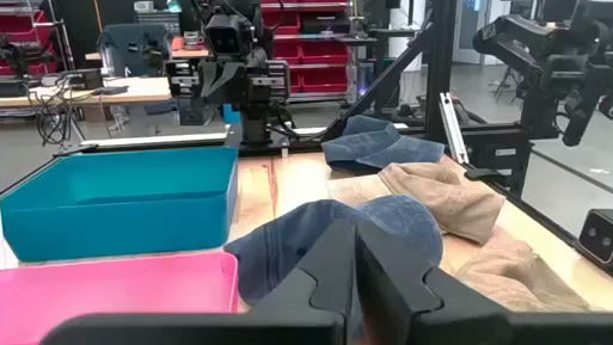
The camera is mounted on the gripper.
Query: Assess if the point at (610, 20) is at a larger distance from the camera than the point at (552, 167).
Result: No.
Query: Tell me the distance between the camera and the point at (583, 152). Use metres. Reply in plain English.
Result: Its depth is about 2.94 m.
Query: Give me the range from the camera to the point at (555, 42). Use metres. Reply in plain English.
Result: About 0.73 m.
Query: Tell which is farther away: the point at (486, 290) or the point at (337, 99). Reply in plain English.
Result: It would be the point at (337, 99).
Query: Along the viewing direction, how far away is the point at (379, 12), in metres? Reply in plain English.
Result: 3.51 m.
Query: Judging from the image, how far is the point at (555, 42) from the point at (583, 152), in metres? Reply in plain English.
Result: It's about 2.78 m.
